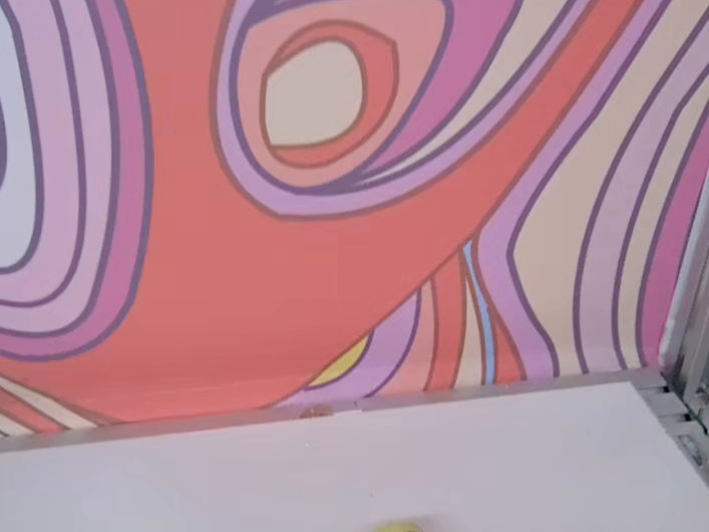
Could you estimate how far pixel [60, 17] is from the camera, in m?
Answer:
About 0.385 m
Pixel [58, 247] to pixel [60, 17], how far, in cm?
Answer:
About 12.1 cm
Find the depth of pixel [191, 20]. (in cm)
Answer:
About 39.0 cm
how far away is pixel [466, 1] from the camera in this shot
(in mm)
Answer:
About 394 mm
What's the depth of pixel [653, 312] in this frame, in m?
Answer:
About 0.484 m
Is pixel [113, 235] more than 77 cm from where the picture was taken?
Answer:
No
